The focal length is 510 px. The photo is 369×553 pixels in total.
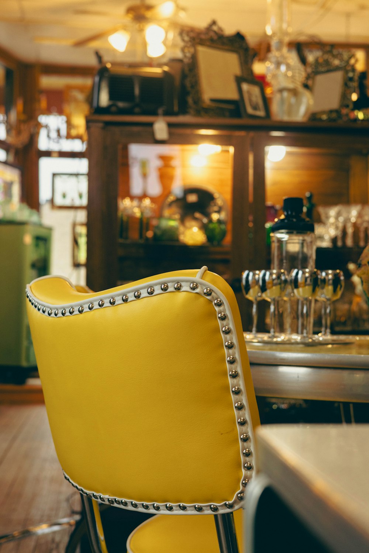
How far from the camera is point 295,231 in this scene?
51.8 inches

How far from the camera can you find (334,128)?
96.0 inches

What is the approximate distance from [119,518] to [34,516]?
1.65 ft

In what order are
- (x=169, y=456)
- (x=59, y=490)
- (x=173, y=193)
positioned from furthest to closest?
(x=173, y=193) → (x=59, y=490) → (x=169, y=456)

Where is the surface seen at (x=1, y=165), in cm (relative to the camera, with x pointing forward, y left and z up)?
(536, 193, 117)

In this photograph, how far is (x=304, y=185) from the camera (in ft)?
8.52

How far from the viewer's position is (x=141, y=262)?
7.90 feet

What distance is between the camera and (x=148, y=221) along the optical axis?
2520 mm

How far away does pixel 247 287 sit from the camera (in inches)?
47.1

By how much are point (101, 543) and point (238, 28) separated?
511cm

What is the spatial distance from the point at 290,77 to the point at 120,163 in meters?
0.94

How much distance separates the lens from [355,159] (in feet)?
8.32

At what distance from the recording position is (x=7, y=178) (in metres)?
5.50

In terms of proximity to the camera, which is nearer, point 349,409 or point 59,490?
point 349,409

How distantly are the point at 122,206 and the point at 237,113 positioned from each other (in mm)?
710

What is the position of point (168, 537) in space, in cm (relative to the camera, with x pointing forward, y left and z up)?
(78, 2, -40)

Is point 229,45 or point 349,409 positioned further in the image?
point 229,45

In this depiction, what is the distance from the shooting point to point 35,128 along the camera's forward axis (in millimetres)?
5547

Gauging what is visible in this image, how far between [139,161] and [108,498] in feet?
6.37

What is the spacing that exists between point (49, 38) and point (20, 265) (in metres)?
2.40

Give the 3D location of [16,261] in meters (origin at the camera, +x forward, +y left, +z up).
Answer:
(4.45, 1.47, 0.13)

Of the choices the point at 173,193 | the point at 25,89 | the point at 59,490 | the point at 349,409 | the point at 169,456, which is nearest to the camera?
the point at 169,456
